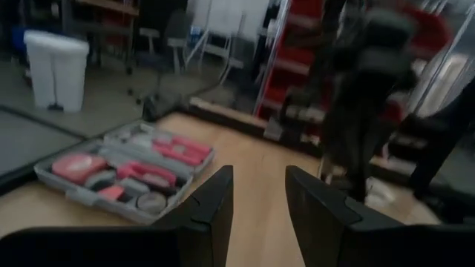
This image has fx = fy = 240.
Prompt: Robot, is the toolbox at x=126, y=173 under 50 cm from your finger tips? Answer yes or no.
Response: Yes

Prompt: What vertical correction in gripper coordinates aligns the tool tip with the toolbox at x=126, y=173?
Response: Down: 13.2 cm

